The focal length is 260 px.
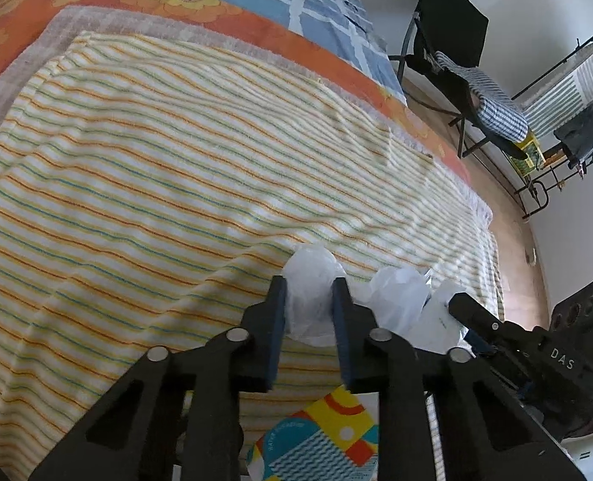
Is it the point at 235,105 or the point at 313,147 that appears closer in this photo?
the point at 235,105

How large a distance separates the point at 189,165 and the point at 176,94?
0.176 feet

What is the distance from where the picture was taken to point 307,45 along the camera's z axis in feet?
0.890

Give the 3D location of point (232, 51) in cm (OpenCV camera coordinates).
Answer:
(-5.3, -14.8, 16.5)

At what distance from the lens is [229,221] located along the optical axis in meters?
0.130

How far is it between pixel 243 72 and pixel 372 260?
167 millimetres

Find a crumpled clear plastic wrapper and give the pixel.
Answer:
(311, 286)

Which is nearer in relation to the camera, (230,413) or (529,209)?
(230,413)

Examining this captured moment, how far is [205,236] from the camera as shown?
4.78 inches

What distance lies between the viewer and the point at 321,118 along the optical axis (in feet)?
0.647

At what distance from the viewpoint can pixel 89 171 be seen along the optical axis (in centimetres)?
9.7

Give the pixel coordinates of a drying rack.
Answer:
(565, 60)

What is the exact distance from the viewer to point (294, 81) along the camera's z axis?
0.191m

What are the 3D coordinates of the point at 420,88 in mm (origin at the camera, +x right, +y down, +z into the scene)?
(804, -976, 1356)

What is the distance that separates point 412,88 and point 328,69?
1444 mm

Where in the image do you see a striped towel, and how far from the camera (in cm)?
[170, 171], 12.1 cm

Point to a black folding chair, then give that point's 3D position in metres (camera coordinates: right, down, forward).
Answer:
(447,43), at (0.737, -0.949, 0.850)

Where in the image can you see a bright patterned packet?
[323, 448]

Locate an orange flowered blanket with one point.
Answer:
(135, 0)

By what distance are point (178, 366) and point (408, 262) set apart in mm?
182

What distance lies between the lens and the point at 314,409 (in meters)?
0.098

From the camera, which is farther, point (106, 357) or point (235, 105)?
point (235, 105)

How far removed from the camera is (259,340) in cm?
7.8
